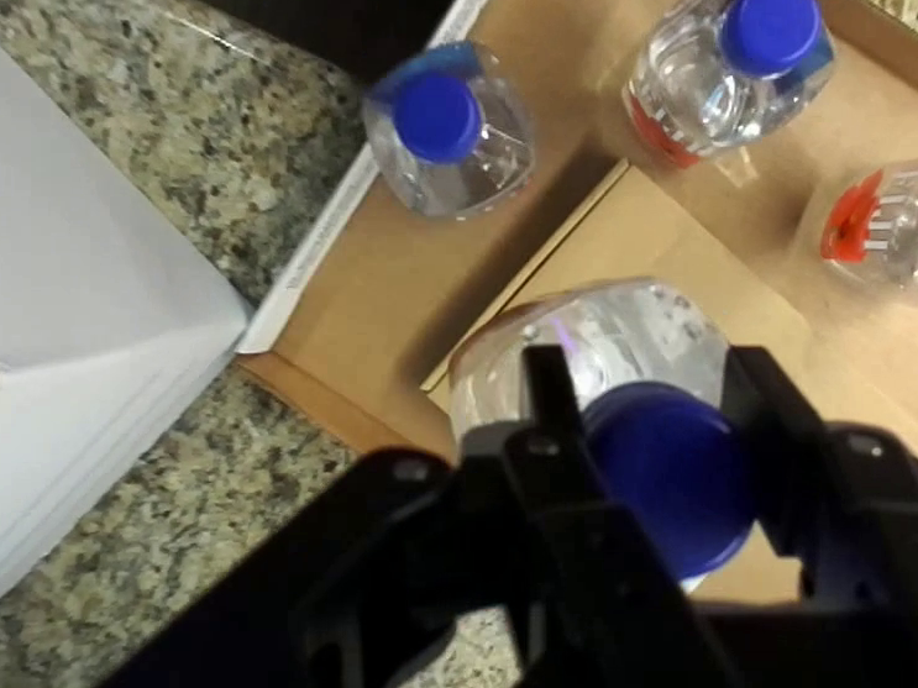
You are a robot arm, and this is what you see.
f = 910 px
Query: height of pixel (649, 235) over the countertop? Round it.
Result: Approx. 3cm
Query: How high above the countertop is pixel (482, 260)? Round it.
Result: Approx. 0cm
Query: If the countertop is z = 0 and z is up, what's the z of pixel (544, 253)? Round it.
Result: Approx. 3cm
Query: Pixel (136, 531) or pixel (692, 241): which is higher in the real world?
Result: Pixel (692, 241)
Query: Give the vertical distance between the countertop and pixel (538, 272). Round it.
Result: Approx. 3cm
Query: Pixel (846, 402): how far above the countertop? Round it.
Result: Approx. 3cm
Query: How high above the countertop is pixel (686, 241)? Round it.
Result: Approx. 3cm
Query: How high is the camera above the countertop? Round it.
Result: Approx. 50cm
